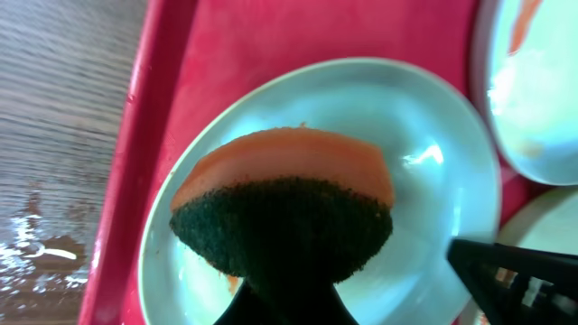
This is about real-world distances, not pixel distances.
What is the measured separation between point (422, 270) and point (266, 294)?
15.5 cm

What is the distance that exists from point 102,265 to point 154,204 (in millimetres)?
37

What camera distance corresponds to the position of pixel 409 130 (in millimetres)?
154

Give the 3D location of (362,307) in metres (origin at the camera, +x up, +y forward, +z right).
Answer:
(-0.090, 0.183, 0.046)

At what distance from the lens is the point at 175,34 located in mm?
115

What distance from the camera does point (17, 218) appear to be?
0.117 meters

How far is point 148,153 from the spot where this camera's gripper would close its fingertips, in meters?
0.075

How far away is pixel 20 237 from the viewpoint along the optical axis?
12.0 centimetres

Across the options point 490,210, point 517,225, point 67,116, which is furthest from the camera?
point 517,225

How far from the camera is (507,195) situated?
0.194 meters

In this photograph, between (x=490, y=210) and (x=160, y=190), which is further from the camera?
(x=490, y=210)

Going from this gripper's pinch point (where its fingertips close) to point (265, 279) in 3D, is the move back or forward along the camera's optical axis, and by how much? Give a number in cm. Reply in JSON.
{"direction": "back", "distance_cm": 2.7}

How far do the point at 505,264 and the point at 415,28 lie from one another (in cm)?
12.6

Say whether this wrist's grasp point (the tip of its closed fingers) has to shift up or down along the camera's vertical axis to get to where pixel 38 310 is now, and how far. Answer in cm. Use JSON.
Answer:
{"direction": "down", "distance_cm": 3.2}

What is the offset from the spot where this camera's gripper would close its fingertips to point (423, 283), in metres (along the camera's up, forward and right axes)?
(-0.045, 0.094, 0.088)

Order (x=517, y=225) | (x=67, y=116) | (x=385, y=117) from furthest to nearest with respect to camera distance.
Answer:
(x=517, y=225), (x=385, y=117), (x=67, y=116)

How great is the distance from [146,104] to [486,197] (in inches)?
7.39

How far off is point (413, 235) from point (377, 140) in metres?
0.067

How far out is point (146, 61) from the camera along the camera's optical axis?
0.115 metres

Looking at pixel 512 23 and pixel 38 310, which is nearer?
pixel 38 310

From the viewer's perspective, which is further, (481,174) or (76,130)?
(481,174)

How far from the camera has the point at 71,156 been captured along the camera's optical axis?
117 mm

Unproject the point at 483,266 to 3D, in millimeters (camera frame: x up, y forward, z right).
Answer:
(-59, 166, 111)

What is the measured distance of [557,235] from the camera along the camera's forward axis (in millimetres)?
197

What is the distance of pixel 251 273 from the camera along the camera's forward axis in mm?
68

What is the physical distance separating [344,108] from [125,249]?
0.120 metres

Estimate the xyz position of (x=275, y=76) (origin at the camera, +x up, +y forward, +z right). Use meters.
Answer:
(0.039, 0.131, -0.006)
